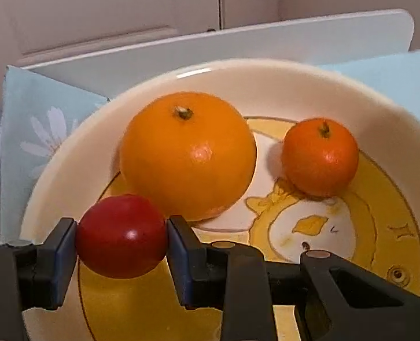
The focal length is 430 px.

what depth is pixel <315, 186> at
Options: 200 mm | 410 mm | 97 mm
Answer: 200 mm
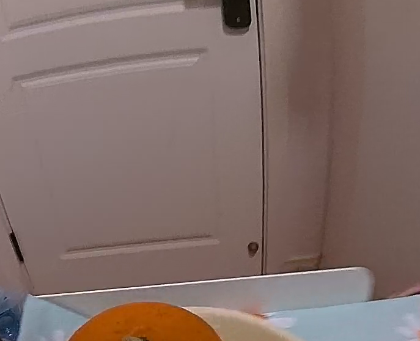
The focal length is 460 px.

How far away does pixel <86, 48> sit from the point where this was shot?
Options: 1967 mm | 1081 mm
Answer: 1081 mm
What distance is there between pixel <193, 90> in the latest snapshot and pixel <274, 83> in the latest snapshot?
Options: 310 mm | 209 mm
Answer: 209 mm
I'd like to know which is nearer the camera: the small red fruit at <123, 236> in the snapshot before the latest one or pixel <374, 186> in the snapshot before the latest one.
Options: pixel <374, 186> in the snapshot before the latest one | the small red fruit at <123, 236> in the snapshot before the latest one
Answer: the small red fruit at <123, 236> in the snapshot before the latest one
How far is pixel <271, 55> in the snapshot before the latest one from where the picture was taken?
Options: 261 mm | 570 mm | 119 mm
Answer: 261 mm
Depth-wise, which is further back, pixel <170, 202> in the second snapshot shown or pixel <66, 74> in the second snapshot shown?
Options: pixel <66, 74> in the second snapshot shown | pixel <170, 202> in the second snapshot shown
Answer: pixel <170, 202> in the second snapshot shown
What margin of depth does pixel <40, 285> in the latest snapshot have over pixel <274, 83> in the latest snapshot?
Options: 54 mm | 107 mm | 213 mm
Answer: 213 mm
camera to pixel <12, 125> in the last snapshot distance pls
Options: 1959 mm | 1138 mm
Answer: 1138 mm
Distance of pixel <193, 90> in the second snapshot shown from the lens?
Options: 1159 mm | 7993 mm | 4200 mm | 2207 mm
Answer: 1159 mm
